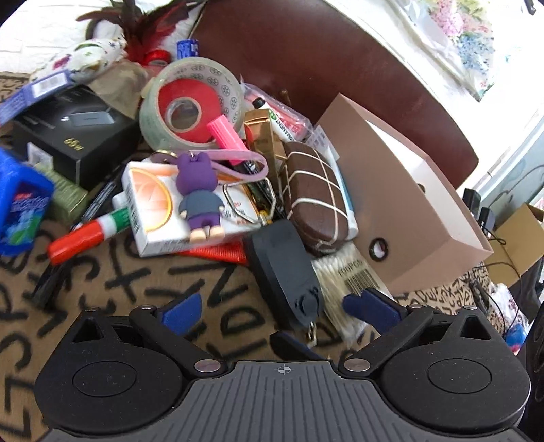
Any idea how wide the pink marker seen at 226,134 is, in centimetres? Close to 1.7 centimetres.
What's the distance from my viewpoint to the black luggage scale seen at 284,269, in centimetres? I'd estimate 18.2 centimetres.
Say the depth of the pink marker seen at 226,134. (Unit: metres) I'd say 0.185 metres.
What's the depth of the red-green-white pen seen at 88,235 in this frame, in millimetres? The depth is 124 millimetres.
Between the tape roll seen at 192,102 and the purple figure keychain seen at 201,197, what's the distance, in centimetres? 11.3 centimetres
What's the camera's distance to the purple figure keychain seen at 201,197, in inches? Roughly 6.3 inches.
